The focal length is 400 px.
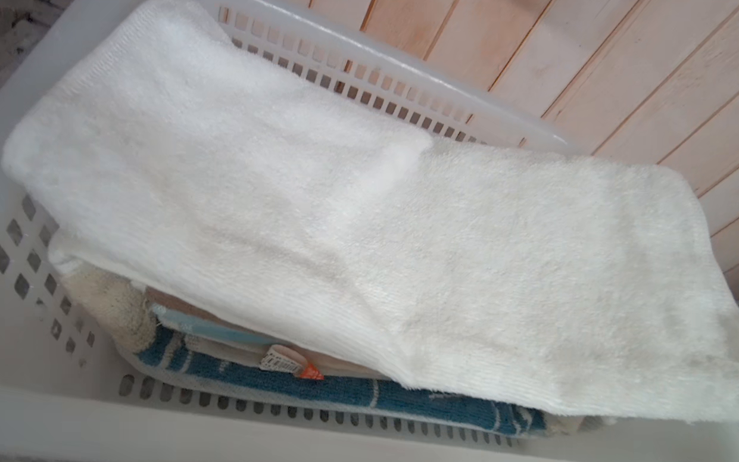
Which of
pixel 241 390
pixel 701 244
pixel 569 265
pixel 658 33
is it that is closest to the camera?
pixel 241 390

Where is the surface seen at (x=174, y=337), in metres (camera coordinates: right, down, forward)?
(-0.091, 0.047, 0.175)

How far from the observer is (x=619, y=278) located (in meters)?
0.243

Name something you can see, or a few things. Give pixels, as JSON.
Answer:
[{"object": "blue towel", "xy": [333, 391]}]

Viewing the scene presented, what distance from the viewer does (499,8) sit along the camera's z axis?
380mm

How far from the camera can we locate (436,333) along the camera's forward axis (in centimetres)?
19.0

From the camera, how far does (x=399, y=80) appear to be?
0.309 m

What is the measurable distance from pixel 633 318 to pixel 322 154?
19.0cm

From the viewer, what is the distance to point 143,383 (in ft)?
0.624

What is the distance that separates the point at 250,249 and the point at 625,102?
42.1 cm

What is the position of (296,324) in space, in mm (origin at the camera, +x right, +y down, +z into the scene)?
(-30, 36, 158)

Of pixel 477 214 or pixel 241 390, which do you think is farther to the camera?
pixel 477 214

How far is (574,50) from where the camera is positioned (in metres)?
0.403

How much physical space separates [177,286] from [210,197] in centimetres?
4.5

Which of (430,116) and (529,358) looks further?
(430,116)

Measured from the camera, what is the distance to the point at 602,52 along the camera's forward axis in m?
0.404

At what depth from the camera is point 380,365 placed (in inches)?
6.67

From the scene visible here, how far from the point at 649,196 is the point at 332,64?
0.226 meters
